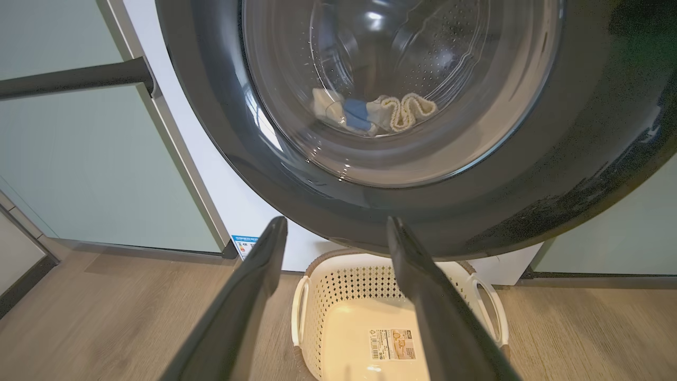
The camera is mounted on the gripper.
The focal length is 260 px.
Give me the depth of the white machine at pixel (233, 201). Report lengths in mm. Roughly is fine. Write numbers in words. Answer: Four hundred seventy-five millimetres.
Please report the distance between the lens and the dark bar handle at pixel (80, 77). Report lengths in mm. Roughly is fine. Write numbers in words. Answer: Three hundred fifty-five millimetres.
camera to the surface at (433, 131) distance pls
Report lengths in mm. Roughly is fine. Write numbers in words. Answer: Three hundred sixty-seven millimetres.
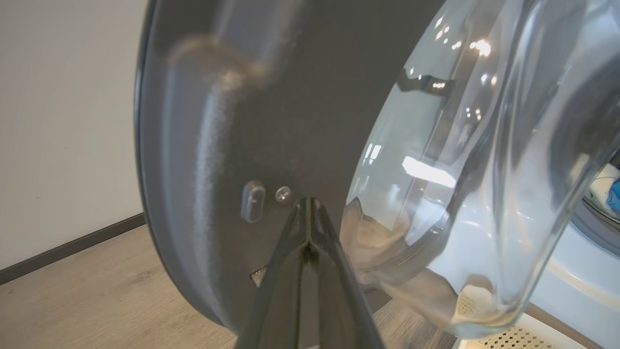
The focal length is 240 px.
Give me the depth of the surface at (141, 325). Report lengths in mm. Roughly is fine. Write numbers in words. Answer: Five hundred forty-eight millimetres.
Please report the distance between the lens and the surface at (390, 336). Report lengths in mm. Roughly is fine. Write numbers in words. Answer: Five hundred twenty-six millimetres.
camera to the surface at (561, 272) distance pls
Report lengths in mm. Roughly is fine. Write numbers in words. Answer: Three hundred sixty-six millimetres.
